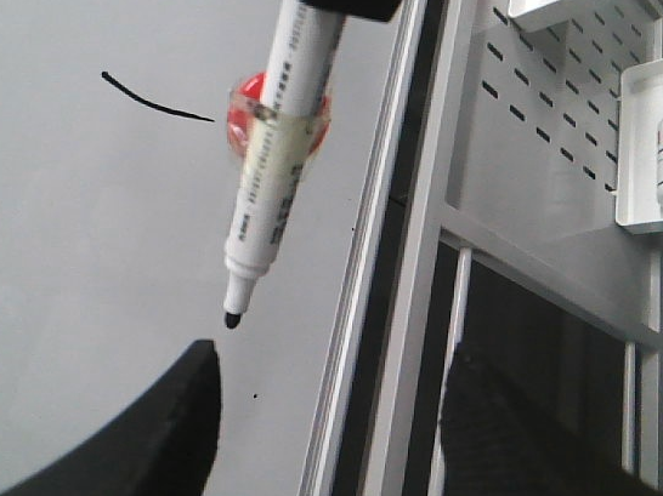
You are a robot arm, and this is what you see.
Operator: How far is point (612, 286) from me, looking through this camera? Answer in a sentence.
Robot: The camera is 60.1 centimeters from point (612, 286).
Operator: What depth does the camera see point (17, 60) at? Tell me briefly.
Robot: 25.8 centimeters or so.
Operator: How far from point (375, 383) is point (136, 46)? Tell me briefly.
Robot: approx 23.9 centimeters
